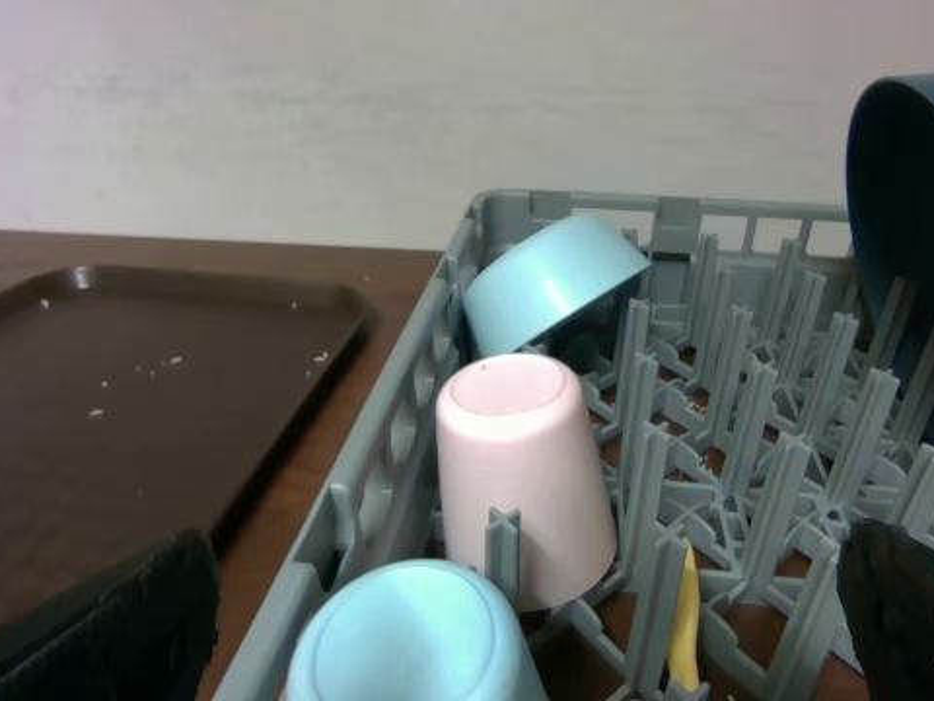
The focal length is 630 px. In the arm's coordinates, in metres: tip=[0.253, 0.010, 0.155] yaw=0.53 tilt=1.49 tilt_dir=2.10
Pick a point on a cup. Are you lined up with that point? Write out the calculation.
Cup: at (518, 454)
Spot straight below the gripper: below the image
Error right in the image ≈ 0.000 m
Error up in the image ≈ 0.111 m
Image right, in the arm's axes = (cos(yaw), sin(yaw)) = (cos(0.53), sin(0.53)) = (0.863, 0.506)
Image up, in the arm's axes = (-sin(yaw), cos(yaw)) = (-0.506, 0.863)
Move = error right * image right + error up * image up = 0.000 * (0.863, 0.506) + 0.111 * (-0.506, 0.863) = (-0.056, 0.096) m
Target = tip + move = (0.253, 0.010) + (-0.056, 0.096) = (0.197, 0.106) m
Length of the move = sqrt((-0.056)^2 + 0.096^2) = 0.111 m
Lined up (within 0.02 m)? 0.111 >= 0.02, so no
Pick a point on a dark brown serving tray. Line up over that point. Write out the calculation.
Dark brown serving tray: at (104, 396)
Spot straight below the gripper: below the image
Error right in the image ≈ -0.266 m
Error up in the image ≈ 0.270 m
Image right, in the arm's axes = (cos(yaw), sin(yaw)) = (cos(0.53), sin(0.53)) = (0.863, 0.506)
Image up, in the arm's axes = (-sin(yaw), cos(yaw)) = (-0.506, 0.863)
Move = error right * image right + error up * image up = -0.266 * (0.863, 0.506) + 0.270 * (-0.506, 0.863) = (-0.366, 0.098) m
Target = tip + move = (0.253, 0.010) + (-0.366, 0.098) = (-0.113, 0.108) m
Length of the move = sqrt((-0.366)^2 + 0.098^2) = 0.379 m
Lined up already (within 0.02 m)? 0.379 >= 0.02, so no
